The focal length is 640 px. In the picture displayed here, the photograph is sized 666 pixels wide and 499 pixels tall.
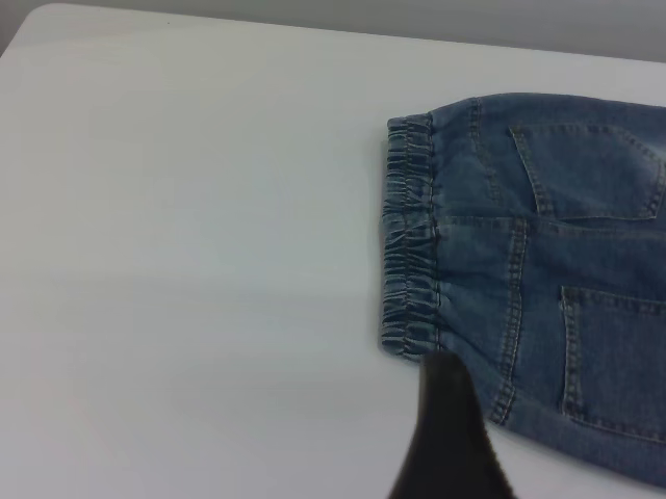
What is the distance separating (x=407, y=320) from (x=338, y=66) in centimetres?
33.0

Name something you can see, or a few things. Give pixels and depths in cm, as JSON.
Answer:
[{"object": "waistband", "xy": [408, 239], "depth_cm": 52.0}]

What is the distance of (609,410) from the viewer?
1.504 feet

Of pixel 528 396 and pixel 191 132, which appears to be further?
pixel 191 132

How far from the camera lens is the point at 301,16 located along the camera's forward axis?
782 millimetres

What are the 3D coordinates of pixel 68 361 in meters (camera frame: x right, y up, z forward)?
(-0.195, -0.075, 0.462)

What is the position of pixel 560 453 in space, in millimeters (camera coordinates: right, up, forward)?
(155, -139, 453)

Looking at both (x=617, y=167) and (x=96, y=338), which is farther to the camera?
(x=617, y=167)

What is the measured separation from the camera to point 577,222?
1.823 feet

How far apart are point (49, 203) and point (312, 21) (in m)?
0.403

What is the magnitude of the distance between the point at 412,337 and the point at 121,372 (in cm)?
21.3

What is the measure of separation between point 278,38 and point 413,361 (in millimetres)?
414

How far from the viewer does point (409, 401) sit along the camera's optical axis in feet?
1.525

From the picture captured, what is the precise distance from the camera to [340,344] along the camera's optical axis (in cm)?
48.7

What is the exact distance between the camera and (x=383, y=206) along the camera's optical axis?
0.549 metres

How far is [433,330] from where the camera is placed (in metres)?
0.481

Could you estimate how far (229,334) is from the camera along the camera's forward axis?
1.587 feet
